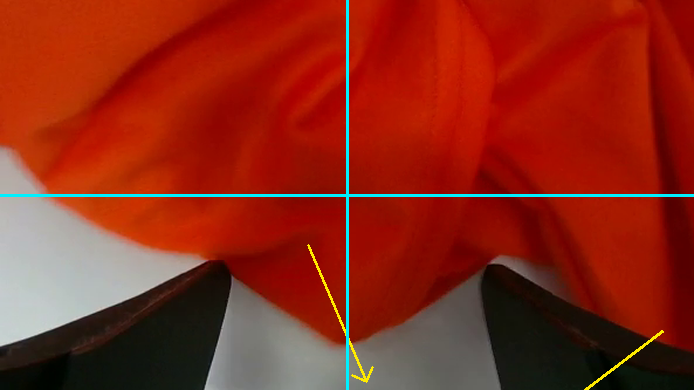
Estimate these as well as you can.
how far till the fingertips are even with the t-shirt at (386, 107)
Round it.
about 1 in
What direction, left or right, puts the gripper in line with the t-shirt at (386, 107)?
right
